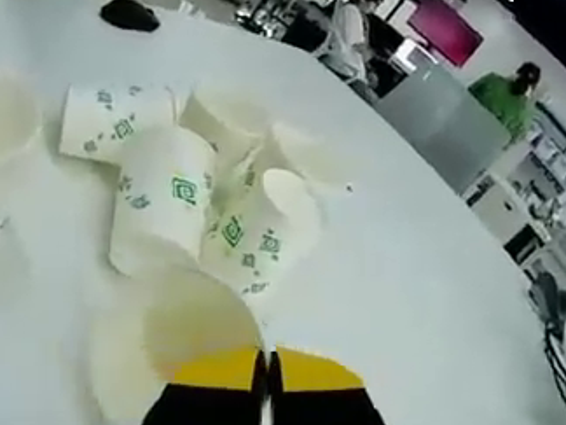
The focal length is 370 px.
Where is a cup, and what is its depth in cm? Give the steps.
Position in the image: (163, 195)
Opposite edges: (115, 196), (207, 207)
Apparent size = sqrt((207 - 115)^2 + (207 - 196)^2) = 93 px
True size: about 5.7 cm
Distance = focal length * true size / apparent size = 370 * 5.7 / 93 = 22.7 cm
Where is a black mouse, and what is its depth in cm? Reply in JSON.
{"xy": [128, 14], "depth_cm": 49.7}
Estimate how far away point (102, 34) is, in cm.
44.4
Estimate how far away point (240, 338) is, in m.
0.114
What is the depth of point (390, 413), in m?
0.243
